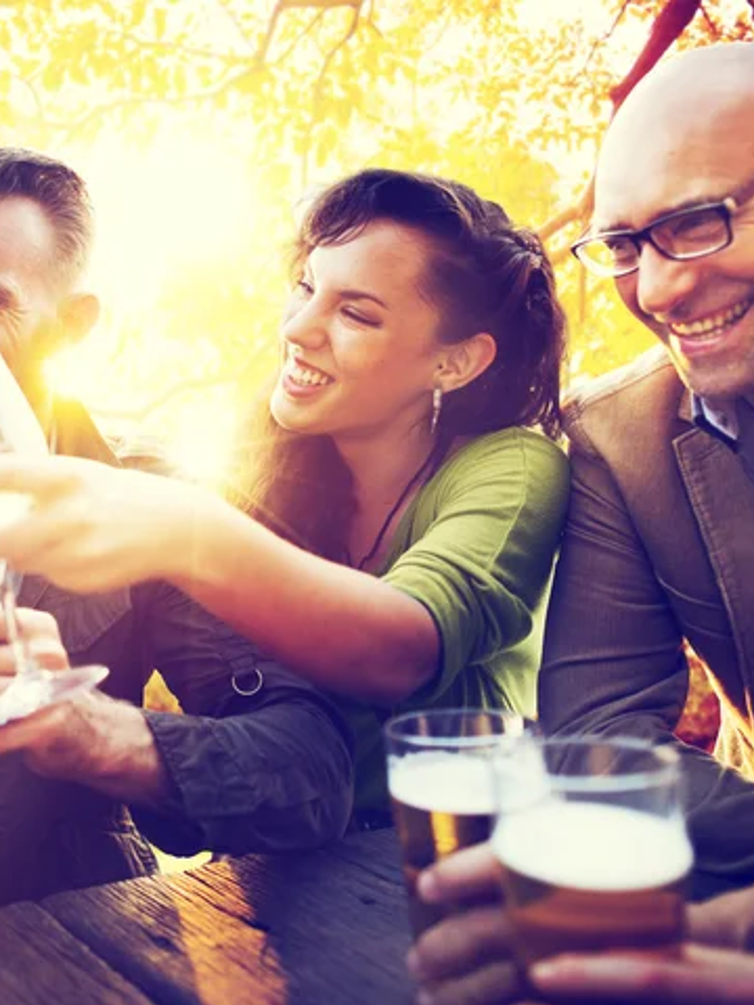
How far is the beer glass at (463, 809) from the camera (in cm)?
44.3
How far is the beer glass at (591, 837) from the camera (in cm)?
35.3
